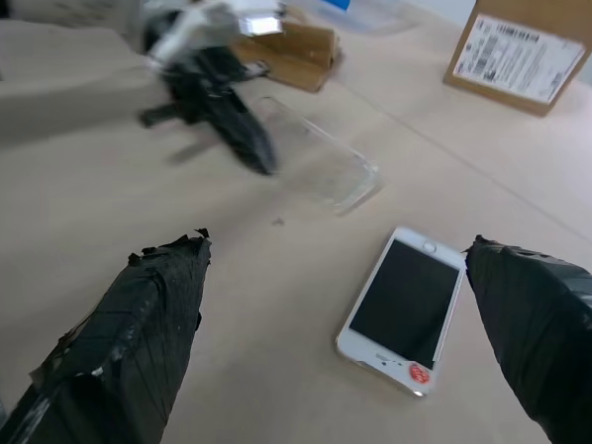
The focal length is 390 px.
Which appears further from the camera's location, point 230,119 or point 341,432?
point 230,119

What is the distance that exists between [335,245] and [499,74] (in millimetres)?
331

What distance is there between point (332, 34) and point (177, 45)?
0.20m

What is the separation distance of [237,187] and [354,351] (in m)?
0.15

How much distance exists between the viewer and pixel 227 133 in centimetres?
31.0

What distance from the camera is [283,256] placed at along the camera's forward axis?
257 millimetres

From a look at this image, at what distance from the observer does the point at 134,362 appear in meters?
0.06

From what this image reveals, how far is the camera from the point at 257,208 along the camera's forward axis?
285mm

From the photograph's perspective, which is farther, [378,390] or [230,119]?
[230,119]

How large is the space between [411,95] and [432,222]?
0.20m

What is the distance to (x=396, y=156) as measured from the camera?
14.04 inches

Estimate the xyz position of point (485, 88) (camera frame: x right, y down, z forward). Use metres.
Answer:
(0.229, -0.162, 0.469)

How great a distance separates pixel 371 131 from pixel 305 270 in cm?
18.5

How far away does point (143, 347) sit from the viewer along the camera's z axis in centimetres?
6.4

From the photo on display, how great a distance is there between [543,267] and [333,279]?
0.18 metres

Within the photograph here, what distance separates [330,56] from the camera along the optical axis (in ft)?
1.39

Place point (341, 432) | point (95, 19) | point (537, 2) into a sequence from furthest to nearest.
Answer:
point (537, 2) > point (95, 19) > point (341, 432)

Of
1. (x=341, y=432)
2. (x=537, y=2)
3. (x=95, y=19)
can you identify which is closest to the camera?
(x=341, y=432)

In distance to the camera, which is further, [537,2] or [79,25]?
[537,2]

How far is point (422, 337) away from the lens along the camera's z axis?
0.23m

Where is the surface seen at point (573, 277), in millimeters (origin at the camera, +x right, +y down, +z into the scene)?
(49, 10, 69)

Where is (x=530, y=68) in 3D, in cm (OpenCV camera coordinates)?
(26.1, -17.1, 43.1)

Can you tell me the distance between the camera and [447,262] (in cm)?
27.0
